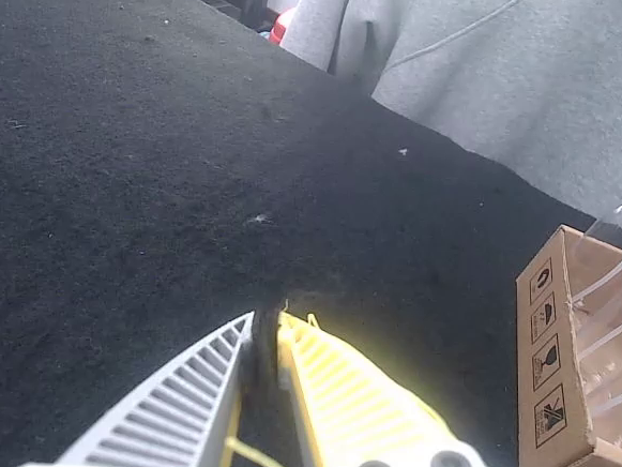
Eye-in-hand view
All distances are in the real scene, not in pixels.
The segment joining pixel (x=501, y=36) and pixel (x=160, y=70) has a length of 410 millimeters.
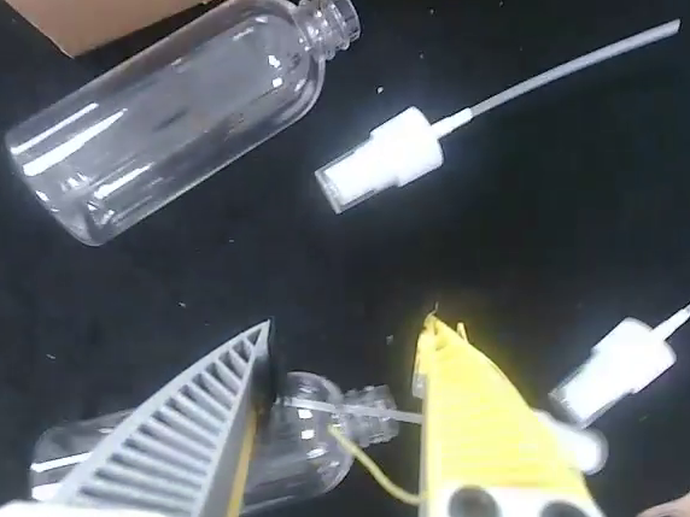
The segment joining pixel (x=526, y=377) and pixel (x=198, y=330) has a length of 128 millimeters.
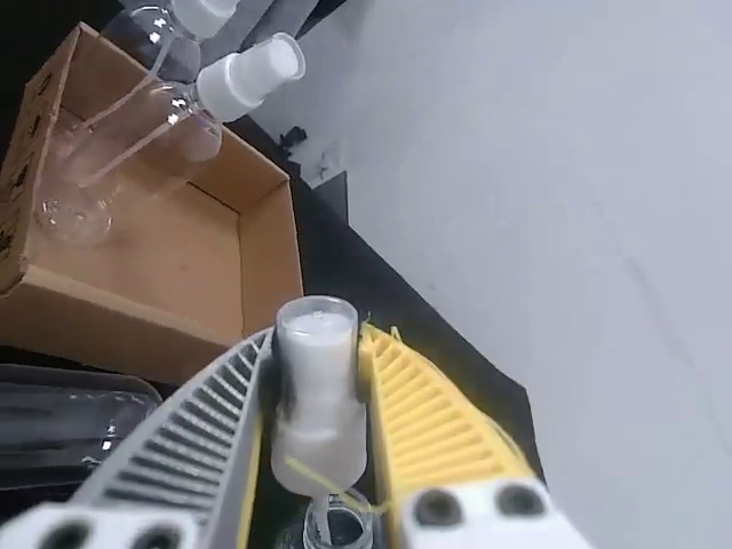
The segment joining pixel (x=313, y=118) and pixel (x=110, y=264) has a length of 1634 millimeters.
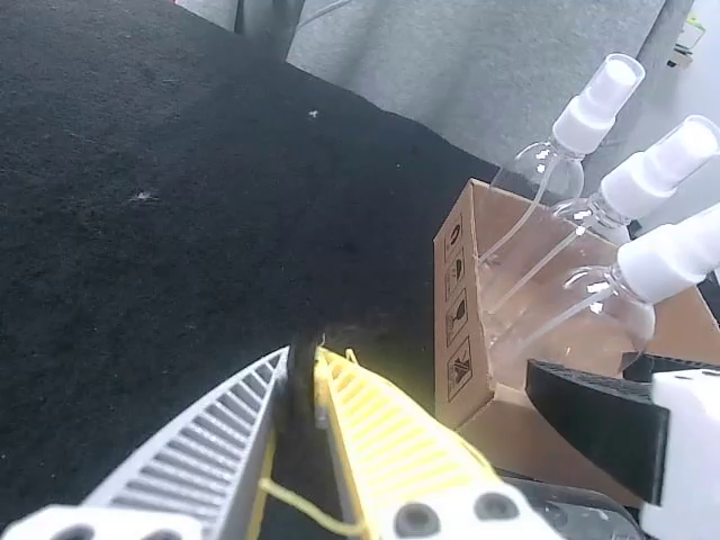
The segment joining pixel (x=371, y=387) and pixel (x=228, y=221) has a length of 176 millimeters.
